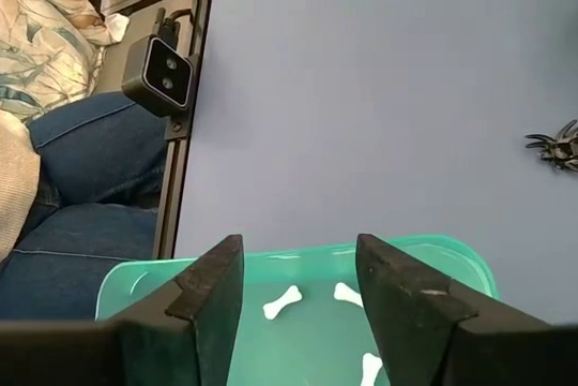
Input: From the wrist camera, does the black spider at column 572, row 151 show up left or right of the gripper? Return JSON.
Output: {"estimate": "right"}
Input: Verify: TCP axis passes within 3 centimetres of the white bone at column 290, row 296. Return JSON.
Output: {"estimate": false}
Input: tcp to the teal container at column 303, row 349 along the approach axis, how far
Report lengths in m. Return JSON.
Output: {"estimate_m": 0.058}
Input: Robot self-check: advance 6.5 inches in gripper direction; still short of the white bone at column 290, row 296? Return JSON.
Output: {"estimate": false}
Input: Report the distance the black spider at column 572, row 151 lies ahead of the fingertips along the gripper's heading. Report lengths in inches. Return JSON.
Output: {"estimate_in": 2.5}
